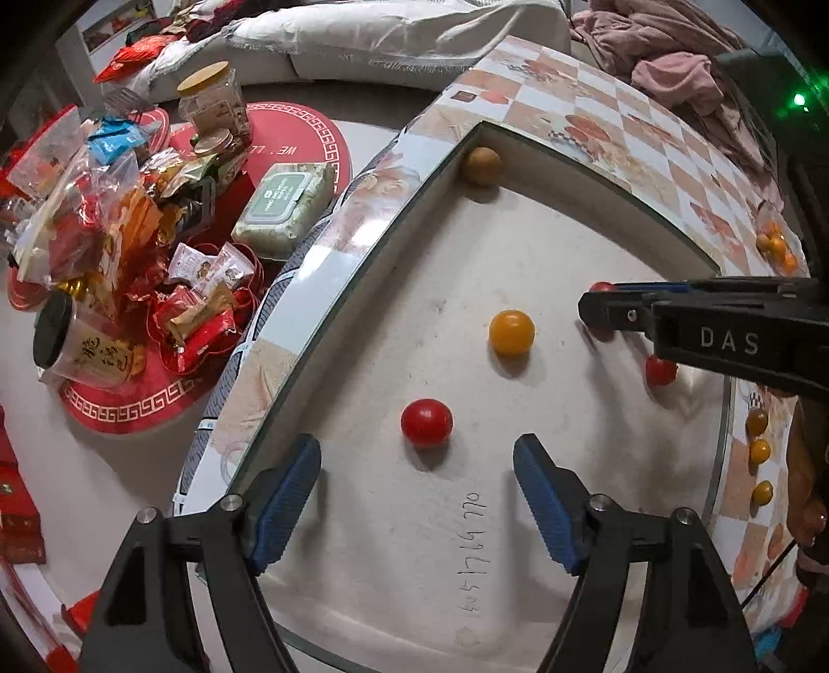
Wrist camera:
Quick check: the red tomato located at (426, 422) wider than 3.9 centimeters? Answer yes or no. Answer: no
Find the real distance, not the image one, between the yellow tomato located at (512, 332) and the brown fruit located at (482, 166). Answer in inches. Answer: around 4.4 inches
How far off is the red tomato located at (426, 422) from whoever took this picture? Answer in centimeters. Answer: around 11.9 centimeters
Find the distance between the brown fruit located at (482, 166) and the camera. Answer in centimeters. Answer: around 17.0 centimeters
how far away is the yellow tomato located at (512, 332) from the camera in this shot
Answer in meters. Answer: around 0.134 meters
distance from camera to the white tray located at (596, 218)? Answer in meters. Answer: around 0.186 meters
